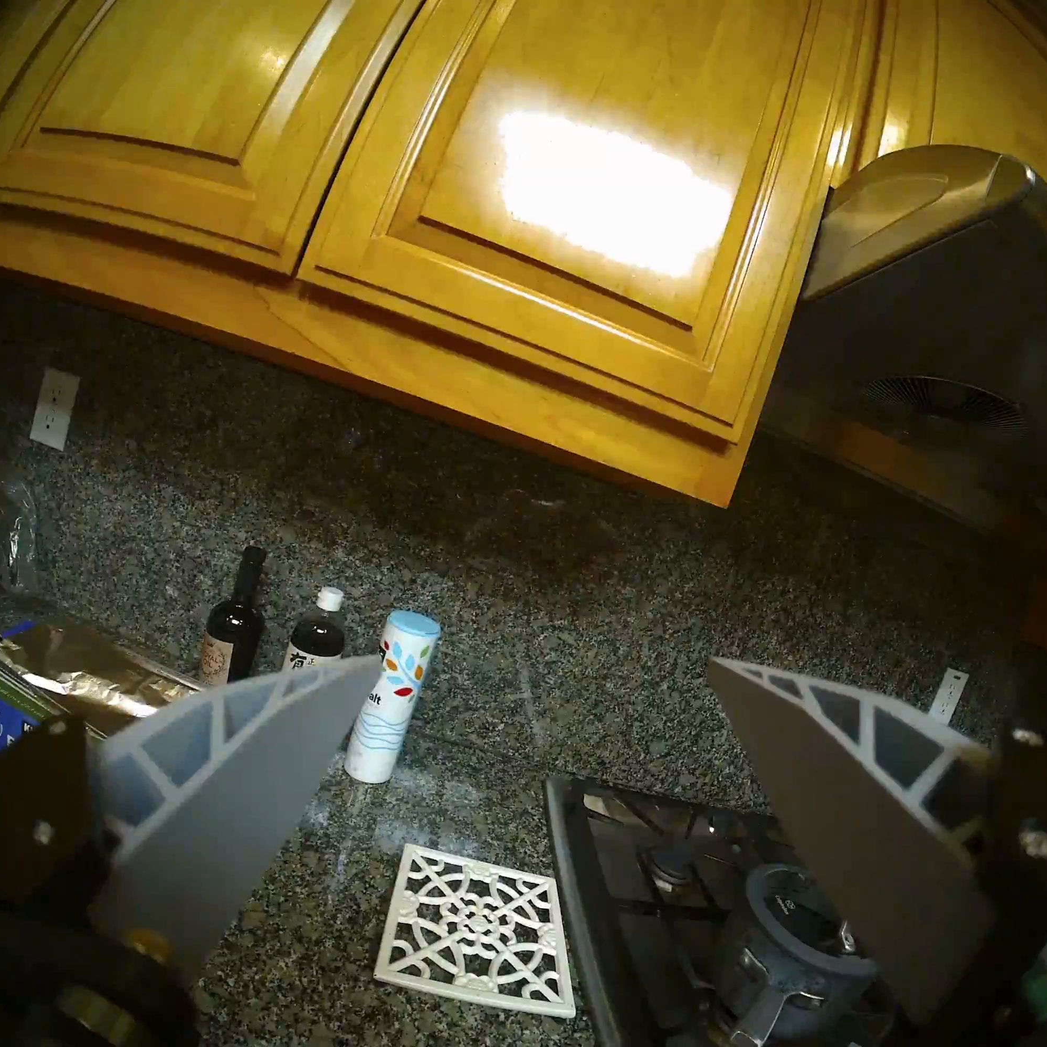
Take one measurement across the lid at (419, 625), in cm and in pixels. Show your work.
Actual size: about 6.5 cm
Edge pixels: (389, 615), (439, 632)
Size in pixels = sqrt((439 - 389)^2 + (632 - 615)^2) = 53 px
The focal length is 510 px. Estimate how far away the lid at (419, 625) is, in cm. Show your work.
Distance from the camera = focal length * actual size / size in pixels = 510 * 6.5 / 53 = 62.5 cm
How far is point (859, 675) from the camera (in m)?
0.863
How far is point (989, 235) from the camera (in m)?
0.281
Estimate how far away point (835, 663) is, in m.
0.852
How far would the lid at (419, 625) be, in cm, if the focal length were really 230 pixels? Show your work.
Distance from the camera = focal length * actual size / size in pixels = 230 * 6.5 / 53 = 28.2 cm
